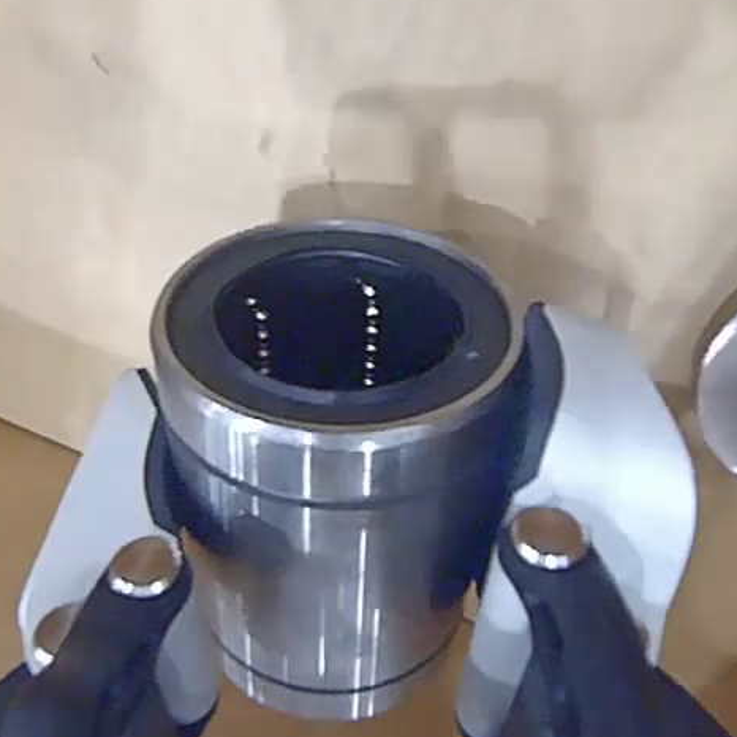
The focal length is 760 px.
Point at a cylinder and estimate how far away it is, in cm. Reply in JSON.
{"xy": [334, 369], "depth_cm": 12.4}
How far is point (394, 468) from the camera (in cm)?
9.0
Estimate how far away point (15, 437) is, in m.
0.21
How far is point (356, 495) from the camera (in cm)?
9.1
